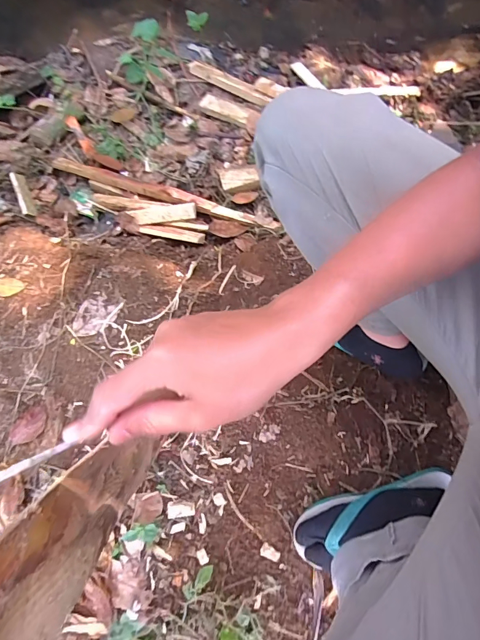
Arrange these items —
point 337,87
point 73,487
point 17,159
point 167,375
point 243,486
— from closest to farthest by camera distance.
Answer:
1. point 167,375
2. point 73,487
3. point 243,486
4. point 17,159
5. point 337,87

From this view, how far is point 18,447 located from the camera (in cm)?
78.6

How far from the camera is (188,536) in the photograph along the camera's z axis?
2.320 ft

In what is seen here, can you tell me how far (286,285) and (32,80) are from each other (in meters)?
1.15

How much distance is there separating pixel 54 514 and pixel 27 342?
576mm

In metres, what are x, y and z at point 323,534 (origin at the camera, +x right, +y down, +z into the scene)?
(0.132, 0.313, 0.633)

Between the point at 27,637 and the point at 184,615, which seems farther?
the point at 184,615

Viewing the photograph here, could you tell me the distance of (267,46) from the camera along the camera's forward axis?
4.474 ft

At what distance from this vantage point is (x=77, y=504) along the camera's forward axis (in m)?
0.36

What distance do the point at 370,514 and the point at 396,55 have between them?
1.52 meters

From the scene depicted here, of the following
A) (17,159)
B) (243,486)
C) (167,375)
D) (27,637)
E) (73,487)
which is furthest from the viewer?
(17,159)

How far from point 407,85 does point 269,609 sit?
142.3 cm

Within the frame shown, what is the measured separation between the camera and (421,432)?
24.62 inches

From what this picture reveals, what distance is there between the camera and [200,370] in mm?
254

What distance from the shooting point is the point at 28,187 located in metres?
1.05

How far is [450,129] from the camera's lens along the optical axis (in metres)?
1.03

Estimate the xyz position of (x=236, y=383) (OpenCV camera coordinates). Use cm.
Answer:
(-0.1, 3.8, 25.9)

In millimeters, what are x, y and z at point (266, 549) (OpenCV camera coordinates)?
(49, 353, 683)

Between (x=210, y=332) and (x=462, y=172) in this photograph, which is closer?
(x=210, y=332)

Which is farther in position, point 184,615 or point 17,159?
point 17,159

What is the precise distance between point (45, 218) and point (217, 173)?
0.48 m

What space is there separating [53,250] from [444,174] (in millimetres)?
844

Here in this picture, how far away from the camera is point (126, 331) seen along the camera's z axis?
0.79 metres
